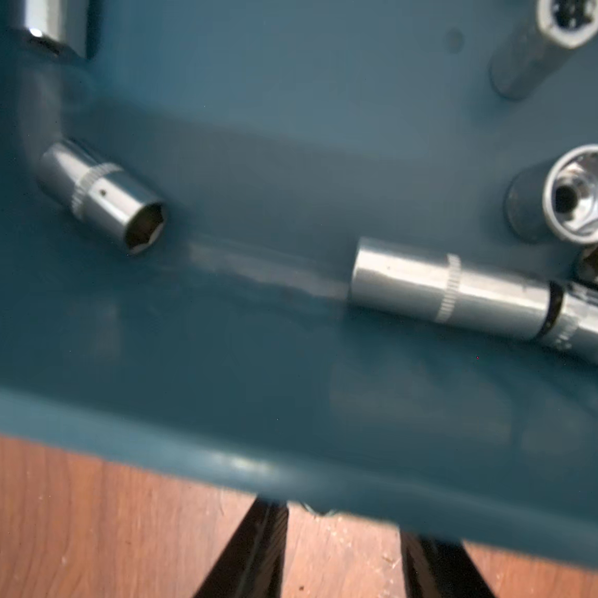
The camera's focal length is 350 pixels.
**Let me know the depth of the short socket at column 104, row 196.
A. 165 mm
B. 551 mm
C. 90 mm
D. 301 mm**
C

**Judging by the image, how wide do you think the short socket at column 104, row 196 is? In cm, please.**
1.6 cm

